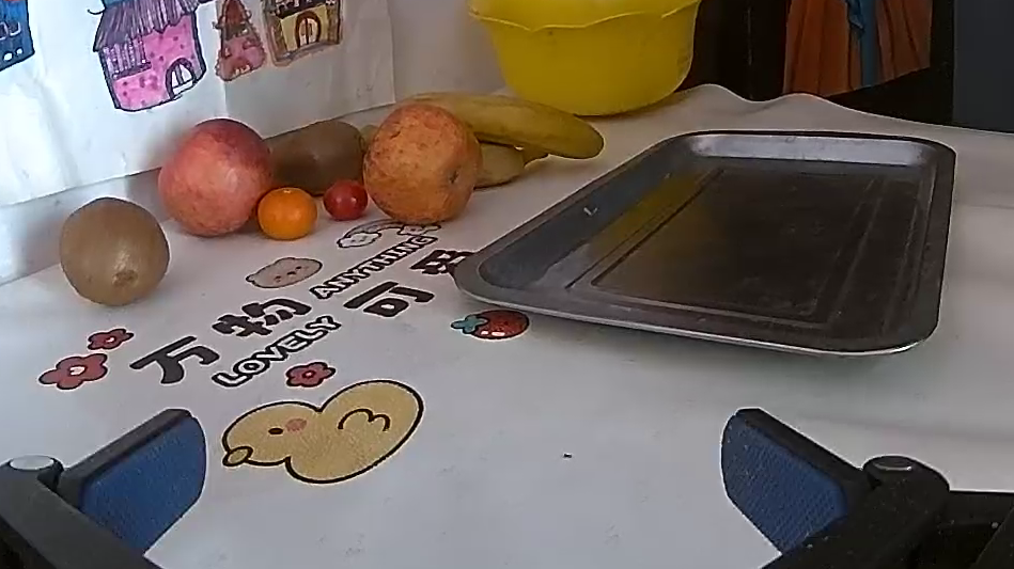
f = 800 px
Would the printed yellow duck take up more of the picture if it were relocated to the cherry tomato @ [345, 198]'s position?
no

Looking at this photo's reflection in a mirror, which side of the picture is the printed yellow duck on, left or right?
right

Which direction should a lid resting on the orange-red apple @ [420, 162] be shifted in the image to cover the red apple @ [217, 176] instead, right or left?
left

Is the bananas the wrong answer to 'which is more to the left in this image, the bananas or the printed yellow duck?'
yes

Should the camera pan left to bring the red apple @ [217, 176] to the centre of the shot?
yes

